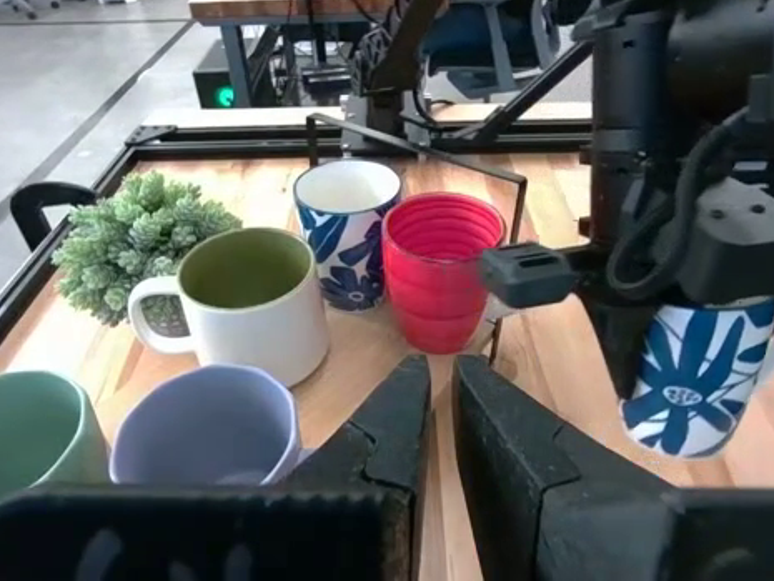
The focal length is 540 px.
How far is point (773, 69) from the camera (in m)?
0.188
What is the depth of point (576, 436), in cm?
7.0
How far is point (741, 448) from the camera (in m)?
0.406
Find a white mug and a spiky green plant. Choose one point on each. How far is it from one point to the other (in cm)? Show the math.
White mug: pixel (243, 283), depth ≈ 41.7 cm
Spiky green plant: pixel (135, 232), depth ≈ 42.4 cm
Offset across the image ≈ 9.7 cm
Depth offset = 42.4 − 41.7 = 0.7 cm
Distance = √(offset across the image² + depth offset²) = √(9.7² + 0.7²) = 9.7 cm
